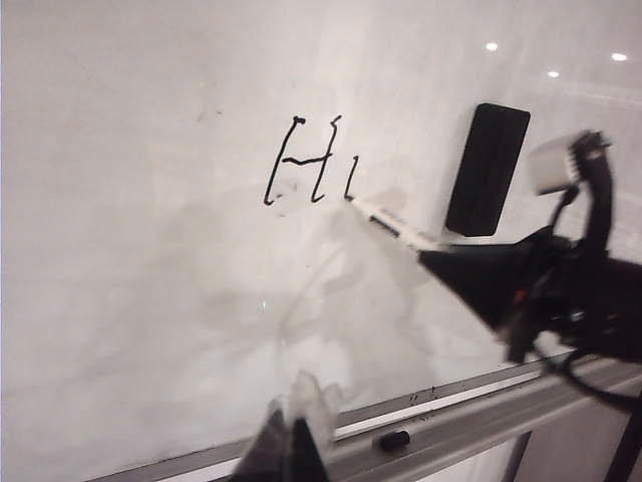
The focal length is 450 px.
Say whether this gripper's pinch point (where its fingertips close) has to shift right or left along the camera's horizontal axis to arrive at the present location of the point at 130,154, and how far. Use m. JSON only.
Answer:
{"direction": "left", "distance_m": 0.108}

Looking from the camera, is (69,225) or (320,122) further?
(320,122)

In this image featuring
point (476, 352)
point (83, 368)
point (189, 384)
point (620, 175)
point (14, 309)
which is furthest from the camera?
point (620, 175)

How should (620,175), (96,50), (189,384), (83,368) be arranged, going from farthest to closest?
(620,175), (189,384), (83,368), (96,50)

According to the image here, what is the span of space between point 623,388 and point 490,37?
27.52 inches

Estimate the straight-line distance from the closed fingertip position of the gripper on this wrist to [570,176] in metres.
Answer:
0.21

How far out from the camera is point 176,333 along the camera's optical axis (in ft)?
1.08

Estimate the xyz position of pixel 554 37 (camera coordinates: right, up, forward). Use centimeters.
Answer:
(22.3, 20.3, 45.4)

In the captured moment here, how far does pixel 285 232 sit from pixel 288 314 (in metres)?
0.08

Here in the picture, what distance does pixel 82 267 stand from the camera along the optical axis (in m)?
0.28

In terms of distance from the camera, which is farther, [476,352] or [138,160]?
[476,352]

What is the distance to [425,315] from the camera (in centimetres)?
49.7

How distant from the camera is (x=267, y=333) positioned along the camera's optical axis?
378mm

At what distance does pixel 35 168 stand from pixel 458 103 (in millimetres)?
331

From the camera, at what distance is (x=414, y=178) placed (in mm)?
411

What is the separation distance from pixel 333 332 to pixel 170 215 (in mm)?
195

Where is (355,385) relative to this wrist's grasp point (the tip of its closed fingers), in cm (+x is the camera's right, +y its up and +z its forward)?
(3.6, -11.0, 37.6)

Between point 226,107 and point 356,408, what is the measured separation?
0.34m

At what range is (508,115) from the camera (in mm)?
414

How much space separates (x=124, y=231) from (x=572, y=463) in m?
1.29

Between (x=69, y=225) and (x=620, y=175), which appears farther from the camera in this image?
(x=620, y=175)

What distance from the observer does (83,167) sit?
258 millimetres

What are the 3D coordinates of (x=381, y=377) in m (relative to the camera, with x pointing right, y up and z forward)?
(0.056, -0.145, 0.492)

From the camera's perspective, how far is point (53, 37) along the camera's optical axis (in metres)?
0.23

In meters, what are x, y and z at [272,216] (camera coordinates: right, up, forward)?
(-0.043, 0.019, 0.340)

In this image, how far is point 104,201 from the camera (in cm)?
27.1

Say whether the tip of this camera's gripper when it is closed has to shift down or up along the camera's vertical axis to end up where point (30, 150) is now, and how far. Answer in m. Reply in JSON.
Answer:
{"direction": "up", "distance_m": 0.086}
